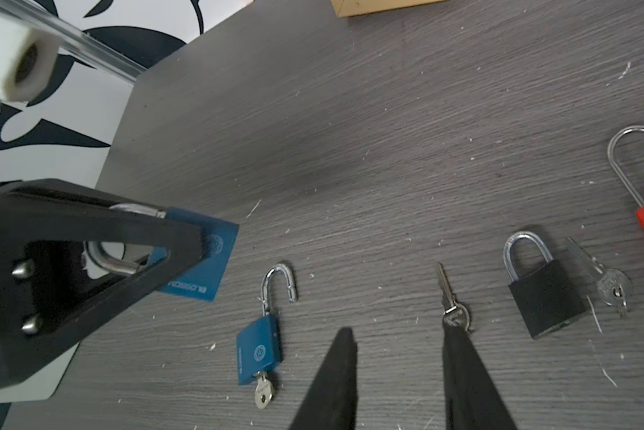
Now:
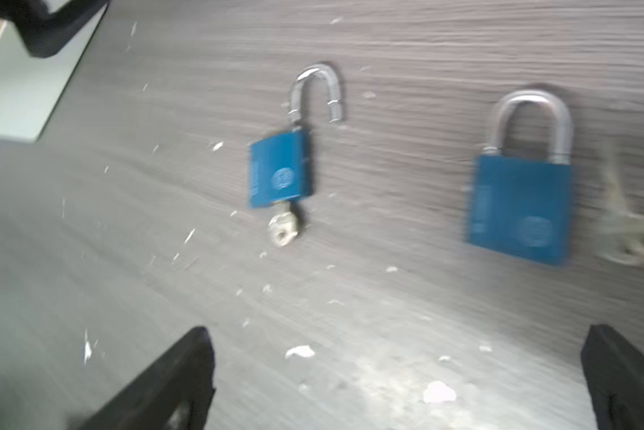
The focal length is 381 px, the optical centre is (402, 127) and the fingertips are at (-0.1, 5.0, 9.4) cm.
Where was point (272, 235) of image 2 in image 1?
[257, 403]
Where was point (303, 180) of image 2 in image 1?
[274, 349]
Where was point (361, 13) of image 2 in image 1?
[302, 222]
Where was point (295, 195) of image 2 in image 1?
[270, 363]
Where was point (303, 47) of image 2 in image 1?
[268, 254]
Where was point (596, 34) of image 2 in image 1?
[423, 205]
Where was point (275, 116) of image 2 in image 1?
[253, 309]
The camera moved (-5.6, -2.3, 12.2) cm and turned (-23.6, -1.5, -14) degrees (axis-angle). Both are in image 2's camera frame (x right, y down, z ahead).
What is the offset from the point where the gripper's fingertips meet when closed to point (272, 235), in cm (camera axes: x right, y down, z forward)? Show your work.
Match in image 1: (257, 403)
Lens distortion: small, but non-square pixels can throw off triangulation
Estimated depth ≈ 21.7 cm
Right of the camera ≈ -7.3 cm
Down from the camera ≈ 5.7 cm
From the fingertips = (right, down, depth) - fingertips = (-7.3, 5.7, 21.7) - (-0.1, 5.0, 9.4) = (-7.2, 0.7, 12.3) cm
Would closing now pinch that exact spot? no
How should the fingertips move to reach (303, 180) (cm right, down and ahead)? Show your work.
Match in image 1: (274, 349)
Lens distortion: small, but non-square pixels can throw off triangulation
Estimated depth ≈ 20.3 cm
Right of the camera ≈ -5.2 cm
Down from the camera ≈ 2.6 cm
From the fingertips = (right, down, depth) - fingertips = (-5.2, 2.6, 20.3) - (-0.1, 5.0, 9.4) = (-5.1, -2.4, 10.9) cm
Would closing now pinch that exact spot? no
